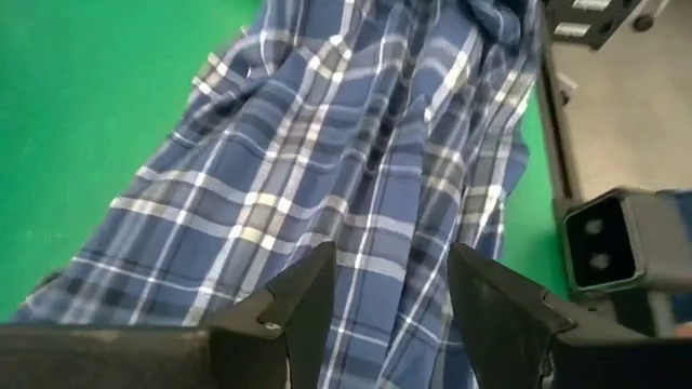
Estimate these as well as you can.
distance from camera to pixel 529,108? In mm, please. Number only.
255
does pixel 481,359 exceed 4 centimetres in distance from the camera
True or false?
true
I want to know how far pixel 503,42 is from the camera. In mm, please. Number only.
247
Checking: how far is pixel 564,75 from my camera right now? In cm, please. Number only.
141
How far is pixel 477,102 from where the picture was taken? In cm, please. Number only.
24
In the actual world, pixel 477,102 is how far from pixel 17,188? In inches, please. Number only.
12
